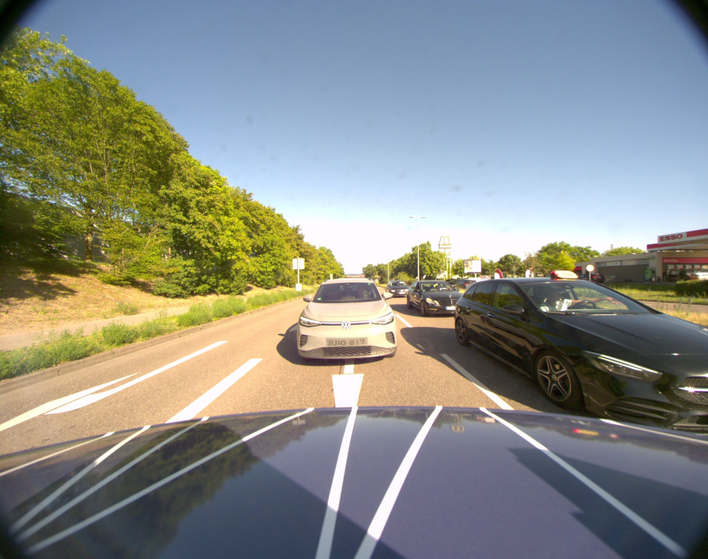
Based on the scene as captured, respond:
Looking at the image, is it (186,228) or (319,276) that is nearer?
(186,228)

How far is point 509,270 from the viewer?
64985 mm

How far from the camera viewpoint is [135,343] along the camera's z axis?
640 centimetres

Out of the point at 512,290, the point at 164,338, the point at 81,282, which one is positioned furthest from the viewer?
the point at 81,282

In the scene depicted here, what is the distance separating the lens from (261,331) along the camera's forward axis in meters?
8.77

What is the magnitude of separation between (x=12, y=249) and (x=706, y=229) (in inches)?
2012

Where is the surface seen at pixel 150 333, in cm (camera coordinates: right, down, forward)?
(-564, 140, 684)

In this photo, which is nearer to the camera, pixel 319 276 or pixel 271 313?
pixel 271 313

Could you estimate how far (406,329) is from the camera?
832 cm

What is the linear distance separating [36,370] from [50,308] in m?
7.68

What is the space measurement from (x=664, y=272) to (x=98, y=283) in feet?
199

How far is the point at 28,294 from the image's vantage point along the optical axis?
939cm

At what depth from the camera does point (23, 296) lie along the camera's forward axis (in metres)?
9.16

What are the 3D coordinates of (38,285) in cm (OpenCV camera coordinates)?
(-1300, 11, 1019)

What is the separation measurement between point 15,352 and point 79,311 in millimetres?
5724

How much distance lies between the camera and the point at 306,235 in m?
47.2

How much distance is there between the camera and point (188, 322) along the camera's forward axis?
8.11 metres

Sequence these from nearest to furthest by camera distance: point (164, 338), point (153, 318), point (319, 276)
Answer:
point (164, 338), point (153, 318), point (319, 276)

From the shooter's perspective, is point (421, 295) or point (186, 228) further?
point (186, 228)

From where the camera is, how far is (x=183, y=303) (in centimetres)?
1455

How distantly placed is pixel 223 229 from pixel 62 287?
8049mm

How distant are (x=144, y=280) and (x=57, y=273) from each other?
3.41 m

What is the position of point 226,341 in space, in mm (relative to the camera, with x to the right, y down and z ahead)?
(-3835, 1762, 7408)
